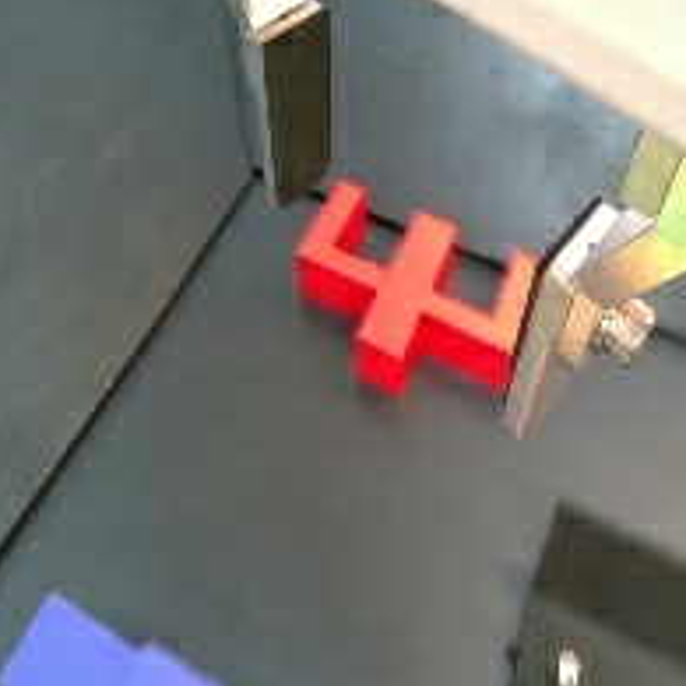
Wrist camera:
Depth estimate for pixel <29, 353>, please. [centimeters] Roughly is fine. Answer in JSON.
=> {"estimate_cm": 33}
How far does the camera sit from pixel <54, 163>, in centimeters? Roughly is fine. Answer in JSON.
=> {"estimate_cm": 35}
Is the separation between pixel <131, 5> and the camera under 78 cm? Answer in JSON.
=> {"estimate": true}
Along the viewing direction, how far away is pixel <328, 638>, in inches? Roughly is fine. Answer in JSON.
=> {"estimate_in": 11}
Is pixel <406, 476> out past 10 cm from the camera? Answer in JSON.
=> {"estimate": true}
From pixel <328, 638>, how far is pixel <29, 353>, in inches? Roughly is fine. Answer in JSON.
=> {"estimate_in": 8}
